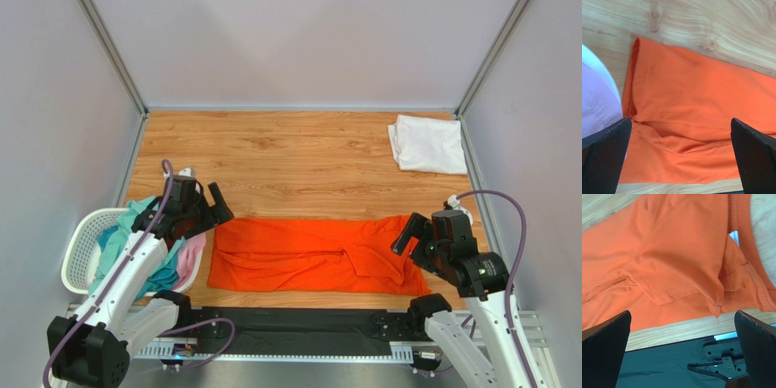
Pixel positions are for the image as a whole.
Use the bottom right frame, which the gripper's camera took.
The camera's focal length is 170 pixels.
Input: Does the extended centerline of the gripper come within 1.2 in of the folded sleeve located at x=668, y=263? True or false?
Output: false
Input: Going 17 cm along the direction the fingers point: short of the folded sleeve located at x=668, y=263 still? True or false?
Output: false
